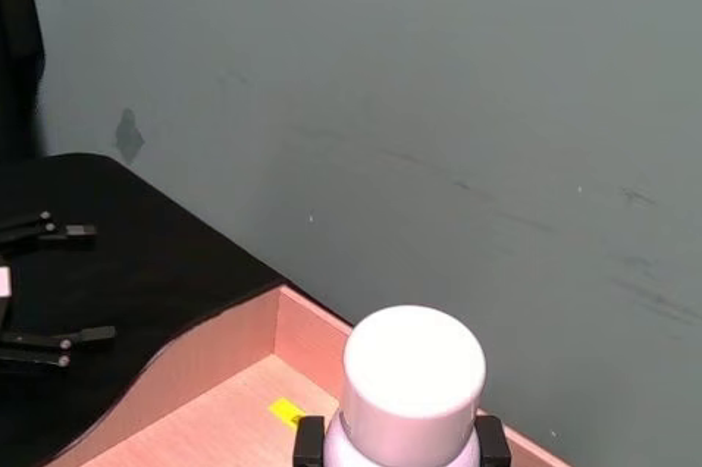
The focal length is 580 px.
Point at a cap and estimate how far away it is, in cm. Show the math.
Position in the image: (403, 420)
Edges: (345, 371), (478, 404)
Apparent span = √((478 − 345)² + (404 − 371)²) = 137 px
Physical span ≈ 3.0 cm
Depth = focal length × physical span / apparent span = 580 × 3.0 / 137 = 12.7 cm
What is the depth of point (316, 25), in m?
0.49
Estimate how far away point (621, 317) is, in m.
0.40
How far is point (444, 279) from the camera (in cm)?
48.9
